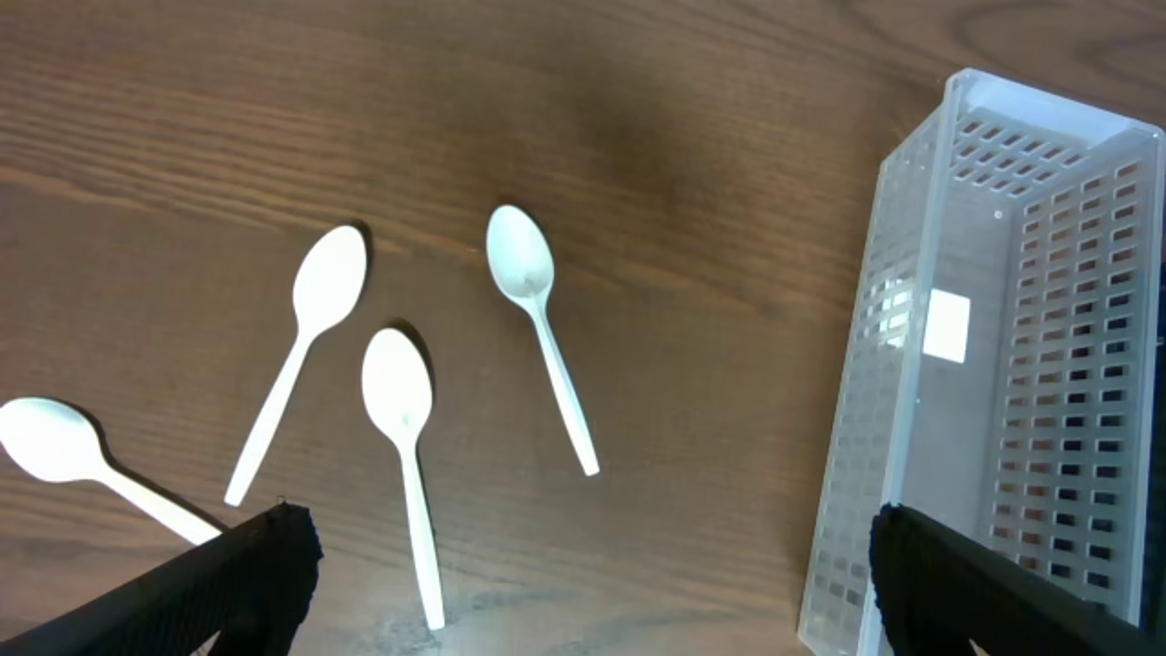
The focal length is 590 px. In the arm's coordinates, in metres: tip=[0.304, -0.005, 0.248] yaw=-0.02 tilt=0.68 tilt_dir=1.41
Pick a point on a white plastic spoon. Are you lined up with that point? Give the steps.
White plastic spoon: pixel (330, 279)
Where the gripper would land if it went straight down: (533, 481)
Gap right in the image ≈ -0.123 m
Gap up in the image ≈ 0.114 m
Image right, in the arm's axes = (cos(yaw), sin(yaw)) = (cos(-0.02), sin(-0.02)) = (1.000, -0.020)
Image up, in the arm's axes = (-sin(yaw), cos(yaw)) = (0.020, 1.000)
Move = gap right * image right + gap up * image up = -0.123 * (1.000, -0.020) + 0.114 * (0.020, 1.000) = (-0.121, 0.116) m
Target = tip + move = (0.304, -0.005) + (-0.121, 0.116) = (0.183, 0.111) m
Length of the move = sqrt((-0.121)^2 + 0.116^2) = 0.168 m
Lined up (within 0.02 m)? 0.168 >= 0.02, so no
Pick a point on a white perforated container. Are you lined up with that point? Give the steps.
White perforated container: pixel (990, 436)
Where the gripper would land if it went straight down: (533, 481)
Gap right in the image ≈ 0.294 m
Gap up in the image ≈ 0.029 m
Image right, in the arm's axes = (cos(yaw), sin(yaw)) = (cos(-0.02), sin(-0.02)) = (1.000, -0.020)
Image up, in the arm's axes = (-sin(yaw), cos(yaw)) = (0.020, 1.000)
Move = gap right * image right + gap up * image up = 0.294 * (1.000, -0.020) + 0.029 * (0.020, 1.000) = (0.295, 0.023) m
Target = tip + move = (0.304, -0.005) + (0.295, 0.023) = (0.599, 0.018) m
Length of the move = sqrt(0.295^2 + 0.023^2) = 0.296 m
Lined up (within 0.02 m)? 0.296 >= 0.02, so no
